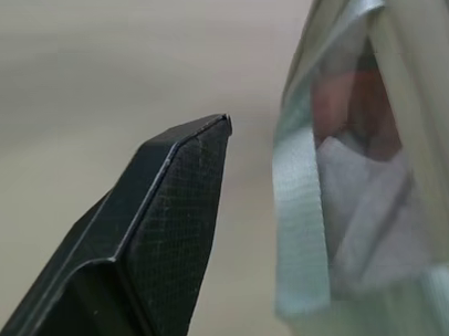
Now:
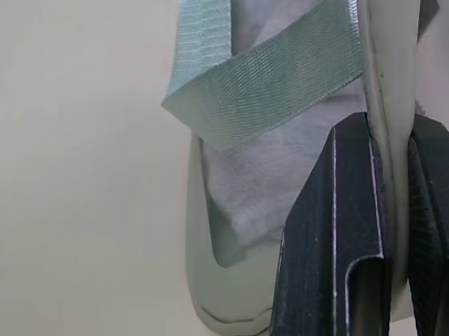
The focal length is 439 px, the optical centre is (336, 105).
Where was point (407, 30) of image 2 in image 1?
moved
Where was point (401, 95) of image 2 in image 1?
moved
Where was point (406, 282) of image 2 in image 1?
on the gripper
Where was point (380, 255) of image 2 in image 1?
out of view
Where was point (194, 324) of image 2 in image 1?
out of view
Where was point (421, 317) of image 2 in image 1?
on the gripper
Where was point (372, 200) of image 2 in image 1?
out of view
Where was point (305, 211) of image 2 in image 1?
on the gripper
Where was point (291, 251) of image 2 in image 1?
on the gripper
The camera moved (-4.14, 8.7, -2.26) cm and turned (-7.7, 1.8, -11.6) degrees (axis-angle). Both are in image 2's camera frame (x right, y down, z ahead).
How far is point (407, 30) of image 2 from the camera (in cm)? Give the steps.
Same point in image 1: it moved, so can't triangulate
Estimated depth ≈ 8.2 cm
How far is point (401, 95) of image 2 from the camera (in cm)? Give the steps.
Same point in image 1: it moved, so can't triangulate
Estimated depth ≈ 7.9 cm
